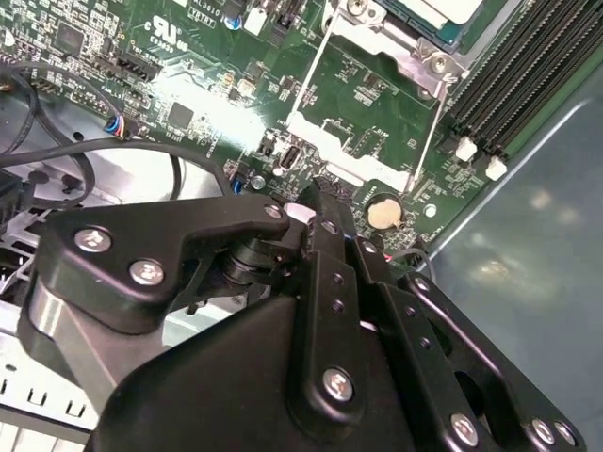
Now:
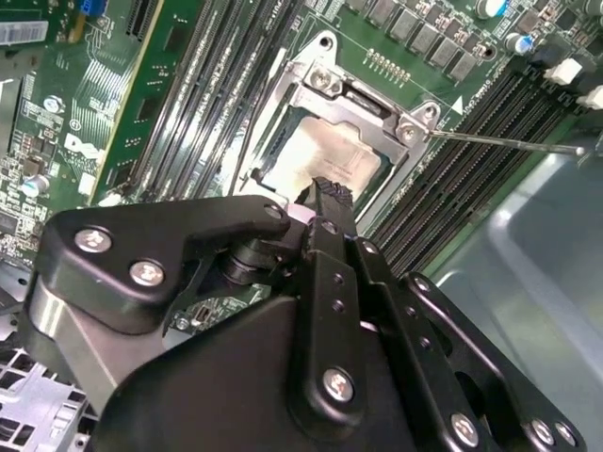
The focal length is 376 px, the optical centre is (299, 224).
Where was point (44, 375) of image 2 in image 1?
hidden
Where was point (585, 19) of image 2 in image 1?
out of view
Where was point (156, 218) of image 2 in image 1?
on the gripper
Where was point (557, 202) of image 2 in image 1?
out of view
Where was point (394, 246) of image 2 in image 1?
[515, 72]
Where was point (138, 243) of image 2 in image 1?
on the gripper
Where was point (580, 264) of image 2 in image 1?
out of view
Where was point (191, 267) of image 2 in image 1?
on the gripper
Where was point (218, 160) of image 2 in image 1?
out of view
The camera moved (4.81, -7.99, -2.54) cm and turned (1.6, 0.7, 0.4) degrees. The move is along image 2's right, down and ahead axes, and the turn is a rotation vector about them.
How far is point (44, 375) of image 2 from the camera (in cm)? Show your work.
Same point in image 1: hidden, so can't triangulate
Estimated depth ≈ 23.9 cm
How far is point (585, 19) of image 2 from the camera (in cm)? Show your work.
Same point in image 1: out of view, so can't triangulate
Estimated depth ≈ 15.0 cm
